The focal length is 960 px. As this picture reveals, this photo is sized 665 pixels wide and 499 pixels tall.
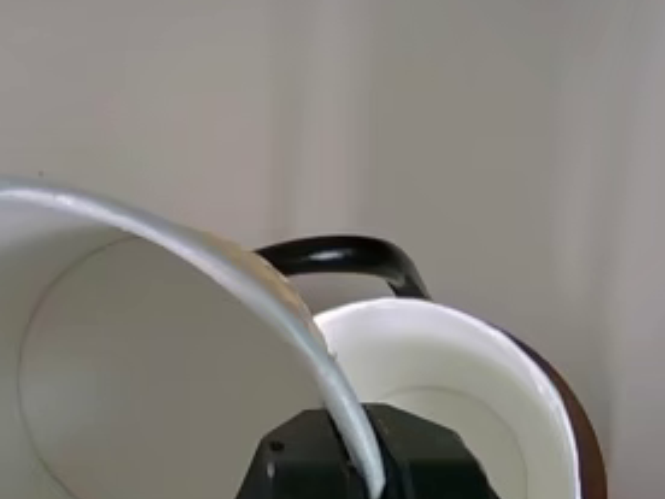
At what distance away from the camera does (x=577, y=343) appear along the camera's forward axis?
0.274m

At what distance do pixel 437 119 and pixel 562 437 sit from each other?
0.111 meters

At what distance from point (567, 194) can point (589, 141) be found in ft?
0.053

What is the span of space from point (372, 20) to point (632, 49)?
76 mm

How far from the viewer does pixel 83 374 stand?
0.152 m

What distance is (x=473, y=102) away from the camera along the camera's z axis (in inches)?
11.54

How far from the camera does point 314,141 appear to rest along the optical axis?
30.2 centimetres

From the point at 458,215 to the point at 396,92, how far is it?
1.70 inches

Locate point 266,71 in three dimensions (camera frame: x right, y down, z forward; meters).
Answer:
(-0.022, -0.056, 0.309)

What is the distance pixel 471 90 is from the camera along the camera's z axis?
0.965 ft

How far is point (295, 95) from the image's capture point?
1.003ft

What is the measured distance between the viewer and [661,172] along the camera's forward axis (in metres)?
0.278

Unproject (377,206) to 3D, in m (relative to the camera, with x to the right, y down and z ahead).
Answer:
(0.013, -0.013, 0.294)

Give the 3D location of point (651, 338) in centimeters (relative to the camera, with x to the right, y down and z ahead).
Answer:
(8.8, 2.5, 27.2)

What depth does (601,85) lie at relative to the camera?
28.6 cm

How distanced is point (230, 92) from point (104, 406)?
0.572ft

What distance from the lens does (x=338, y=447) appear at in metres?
0.078

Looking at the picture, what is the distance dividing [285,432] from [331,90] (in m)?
0.232
